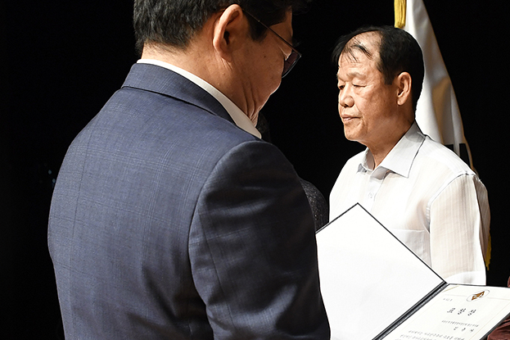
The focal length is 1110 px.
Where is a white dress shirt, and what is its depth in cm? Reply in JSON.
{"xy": [423, 203], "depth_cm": 268.7}
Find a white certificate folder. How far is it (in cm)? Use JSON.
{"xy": [398, 292], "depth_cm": 218.7}
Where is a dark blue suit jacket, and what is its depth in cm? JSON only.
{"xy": [200, 336], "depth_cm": 175.0}
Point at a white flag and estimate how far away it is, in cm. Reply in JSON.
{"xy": [435, 79], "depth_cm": 359.3}
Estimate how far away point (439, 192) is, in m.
2.664
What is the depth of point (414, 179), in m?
2.722
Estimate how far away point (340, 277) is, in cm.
227.8
